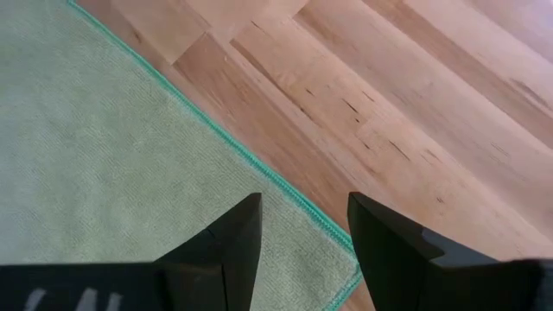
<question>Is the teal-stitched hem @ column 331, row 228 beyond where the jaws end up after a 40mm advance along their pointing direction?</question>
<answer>yes</answer>
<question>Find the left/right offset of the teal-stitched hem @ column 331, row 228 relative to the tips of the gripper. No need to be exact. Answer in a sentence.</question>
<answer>Laterally, the teal-stitched hem @ column 331, row 228 lies away from the gripper tips by 2cm to the right.</answer>
